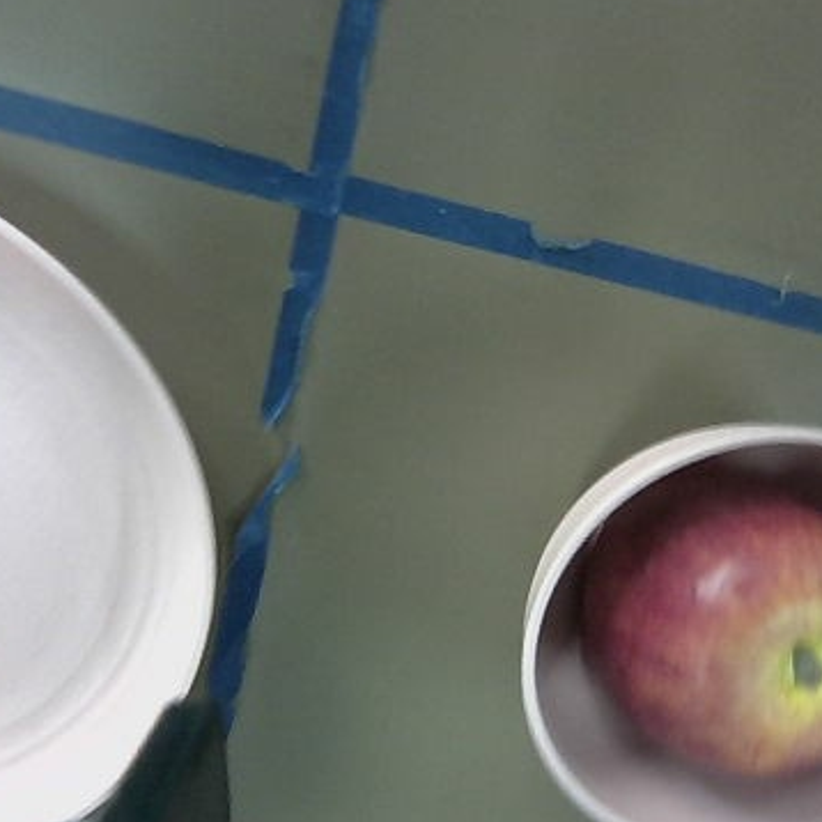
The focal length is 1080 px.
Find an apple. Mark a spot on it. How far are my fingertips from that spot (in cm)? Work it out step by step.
Where the fingertips would meet: at (543, 734), depth ≈ 15.9 cm
Apple: at (747, 634), depth ≈ 24.8 cm
Ahead = object depth − fingertip depth = 24.8 − 15.9 = 8.9 cm
Right of the fingertips ≈ 5.3 cm
Down from the fingertips ≈ -0.1 cm
Total distance = √(ahead² + right² + down²) = √(8.9² + 5.3² + (-0.1)²) = 10.4 cm
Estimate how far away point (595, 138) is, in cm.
27.4
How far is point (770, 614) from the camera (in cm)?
24.8
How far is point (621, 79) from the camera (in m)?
0.270
